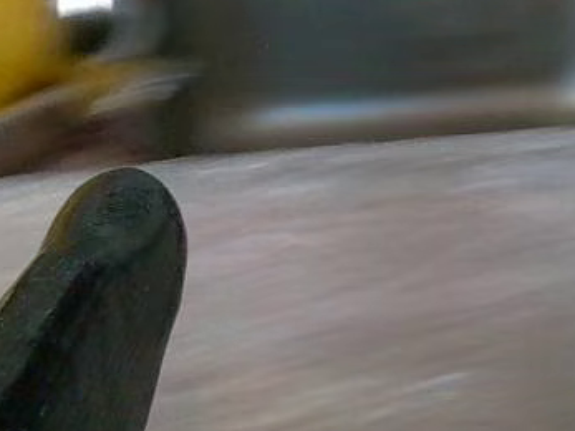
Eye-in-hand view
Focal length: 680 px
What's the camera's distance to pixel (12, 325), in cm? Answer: 6.8 cm
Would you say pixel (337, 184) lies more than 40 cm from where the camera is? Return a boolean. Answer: false
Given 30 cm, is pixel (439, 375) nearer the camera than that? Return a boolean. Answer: true
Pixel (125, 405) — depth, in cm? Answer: 7.9 cm
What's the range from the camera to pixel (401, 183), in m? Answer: 0.184 m
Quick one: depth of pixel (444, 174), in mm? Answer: 186 mm
